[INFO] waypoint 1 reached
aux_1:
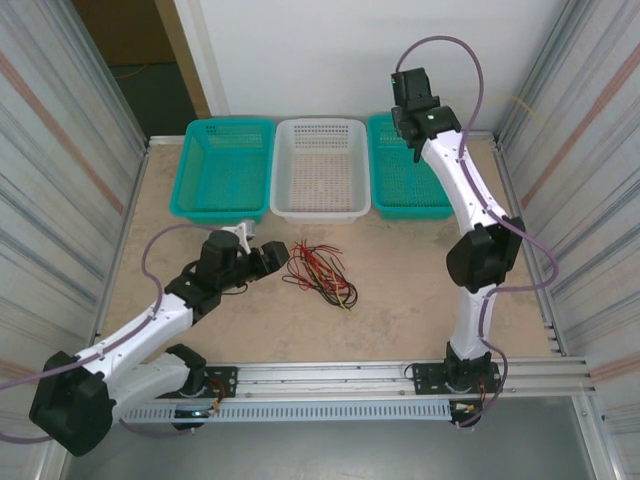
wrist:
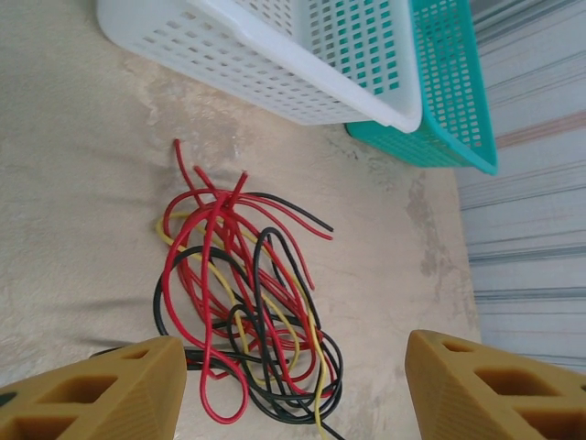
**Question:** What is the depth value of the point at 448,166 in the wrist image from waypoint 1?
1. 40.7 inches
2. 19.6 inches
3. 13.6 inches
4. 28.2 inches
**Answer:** 2. 19.6 inches

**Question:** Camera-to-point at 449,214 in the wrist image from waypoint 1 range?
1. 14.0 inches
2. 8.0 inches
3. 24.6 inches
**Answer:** 3. 24.6 inches

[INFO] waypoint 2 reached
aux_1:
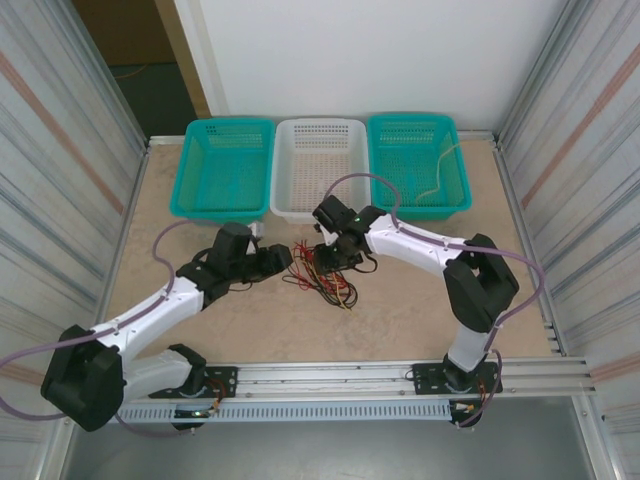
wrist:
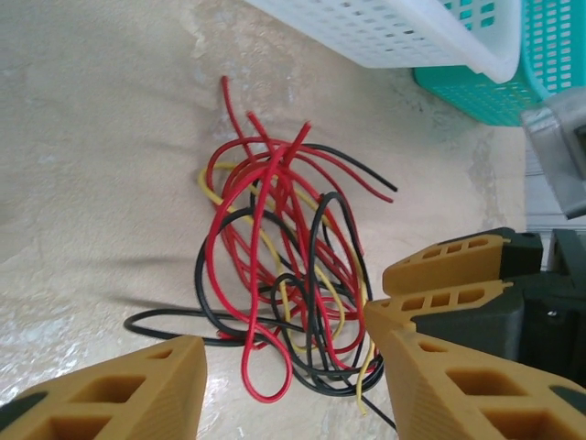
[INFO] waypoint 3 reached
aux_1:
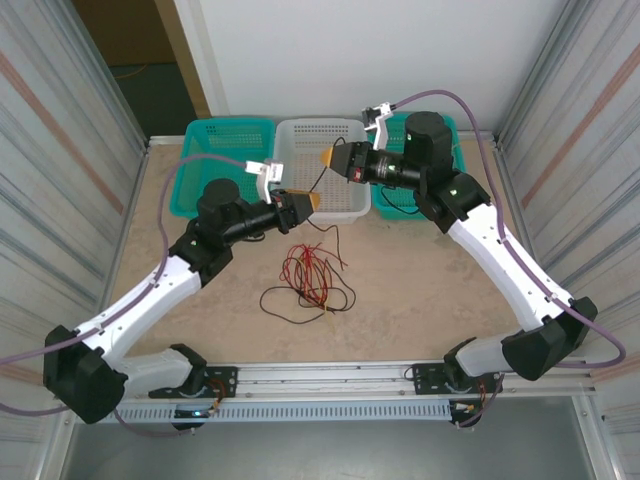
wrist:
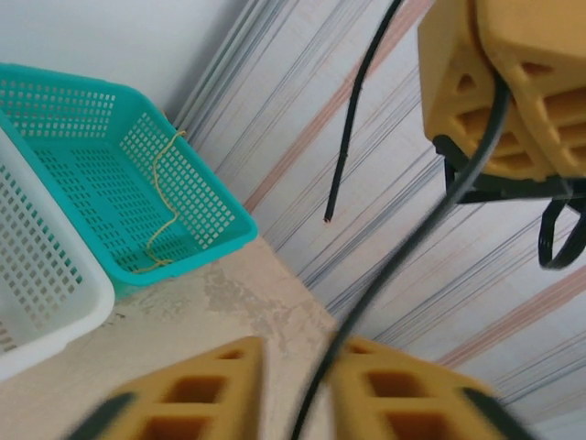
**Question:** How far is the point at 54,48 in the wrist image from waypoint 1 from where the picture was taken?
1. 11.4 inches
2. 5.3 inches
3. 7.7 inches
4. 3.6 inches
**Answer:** 3. 7.7 inches

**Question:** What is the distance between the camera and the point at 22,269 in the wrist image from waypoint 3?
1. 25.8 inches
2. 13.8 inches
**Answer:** 2. 13.8 inches

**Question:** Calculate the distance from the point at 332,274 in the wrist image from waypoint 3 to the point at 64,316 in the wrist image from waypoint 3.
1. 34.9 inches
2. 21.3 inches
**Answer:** 2. 21.3 inches

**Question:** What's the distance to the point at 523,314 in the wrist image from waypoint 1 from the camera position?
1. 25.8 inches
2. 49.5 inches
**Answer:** 1. 25.8 inches

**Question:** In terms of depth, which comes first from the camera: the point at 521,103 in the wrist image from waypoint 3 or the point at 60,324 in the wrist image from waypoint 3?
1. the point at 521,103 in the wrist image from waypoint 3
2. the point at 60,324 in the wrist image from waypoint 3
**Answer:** 1. the point at 521,103 in the wrist image from waypoint 3

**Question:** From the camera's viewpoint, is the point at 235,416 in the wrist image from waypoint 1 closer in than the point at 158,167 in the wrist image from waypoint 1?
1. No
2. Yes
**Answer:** 2. Yes

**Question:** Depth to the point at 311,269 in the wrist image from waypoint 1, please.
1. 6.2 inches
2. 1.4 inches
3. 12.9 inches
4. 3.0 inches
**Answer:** 3. 12.9 inches

